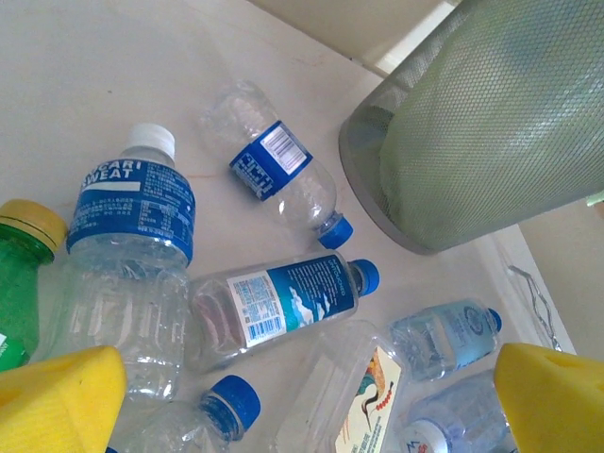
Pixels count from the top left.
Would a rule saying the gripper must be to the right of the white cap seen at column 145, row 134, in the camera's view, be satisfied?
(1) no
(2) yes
2
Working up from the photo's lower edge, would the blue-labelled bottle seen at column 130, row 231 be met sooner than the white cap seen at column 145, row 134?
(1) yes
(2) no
1
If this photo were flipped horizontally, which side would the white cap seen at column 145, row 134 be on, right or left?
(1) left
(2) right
2
